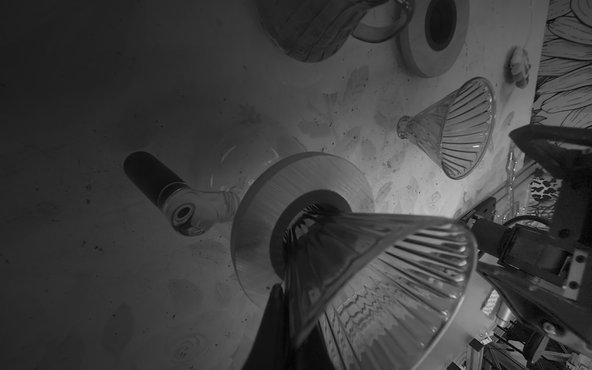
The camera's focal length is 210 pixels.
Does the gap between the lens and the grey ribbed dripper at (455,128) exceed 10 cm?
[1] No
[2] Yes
[2] Yes
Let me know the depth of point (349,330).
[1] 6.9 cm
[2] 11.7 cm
[2] 11.7 cm
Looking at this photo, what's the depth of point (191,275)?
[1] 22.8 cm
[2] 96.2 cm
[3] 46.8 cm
[1] 22.8 cm
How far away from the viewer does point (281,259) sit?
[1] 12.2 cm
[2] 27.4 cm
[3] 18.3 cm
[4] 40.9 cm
[1] 12.2 cm
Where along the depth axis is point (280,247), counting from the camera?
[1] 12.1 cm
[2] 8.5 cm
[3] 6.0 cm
[1] 12.1 cm
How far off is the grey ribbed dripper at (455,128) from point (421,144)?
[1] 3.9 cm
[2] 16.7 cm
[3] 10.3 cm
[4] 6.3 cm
[4] 6.3 cm
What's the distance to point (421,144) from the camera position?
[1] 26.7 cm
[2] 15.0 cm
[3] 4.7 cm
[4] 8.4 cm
[1] 26.7 cm
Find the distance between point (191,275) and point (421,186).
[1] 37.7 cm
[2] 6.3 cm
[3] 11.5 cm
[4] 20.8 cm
[1] 37.7 cm
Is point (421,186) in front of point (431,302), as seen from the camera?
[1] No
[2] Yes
[1] No
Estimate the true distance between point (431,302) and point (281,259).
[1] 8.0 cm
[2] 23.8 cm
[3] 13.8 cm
[1] 8.0 cm
